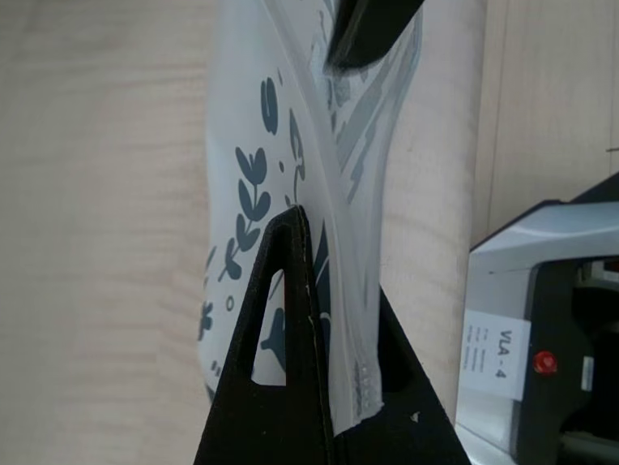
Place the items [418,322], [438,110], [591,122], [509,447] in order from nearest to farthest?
1. [418,322]
2. [438,110]
3. [509,447]
4. [591,122]

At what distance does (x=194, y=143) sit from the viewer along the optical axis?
0.269 metres

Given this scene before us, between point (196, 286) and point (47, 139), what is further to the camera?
point (47, 139)

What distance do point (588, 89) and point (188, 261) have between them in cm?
101.1

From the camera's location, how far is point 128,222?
0.259 meters

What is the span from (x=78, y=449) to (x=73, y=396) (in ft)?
0.077

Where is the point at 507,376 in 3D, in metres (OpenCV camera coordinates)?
(0.258, 0.190, 0.717)

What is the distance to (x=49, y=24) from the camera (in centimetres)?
30.5

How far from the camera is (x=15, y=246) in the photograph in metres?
0.262

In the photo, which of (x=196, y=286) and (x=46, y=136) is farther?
(x=46, y=136)

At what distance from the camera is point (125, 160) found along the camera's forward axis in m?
0.271

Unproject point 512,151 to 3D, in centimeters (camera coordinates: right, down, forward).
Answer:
(36.9, -14.9, 101.4)

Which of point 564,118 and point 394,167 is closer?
point 394,167

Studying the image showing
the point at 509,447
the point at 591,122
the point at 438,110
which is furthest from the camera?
the point at 591,122

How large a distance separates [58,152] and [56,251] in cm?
5.7

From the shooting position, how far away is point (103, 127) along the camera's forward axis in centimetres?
27.9

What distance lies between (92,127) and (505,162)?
870 millimetres

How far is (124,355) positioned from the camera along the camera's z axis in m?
0.238

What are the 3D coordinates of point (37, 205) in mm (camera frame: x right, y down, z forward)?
(-144, -14, 268)

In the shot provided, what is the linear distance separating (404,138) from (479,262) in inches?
21.85

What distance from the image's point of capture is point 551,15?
3.563 feet

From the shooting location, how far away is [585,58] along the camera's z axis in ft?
3.455

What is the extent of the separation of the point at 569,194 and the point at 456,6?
0.804 m
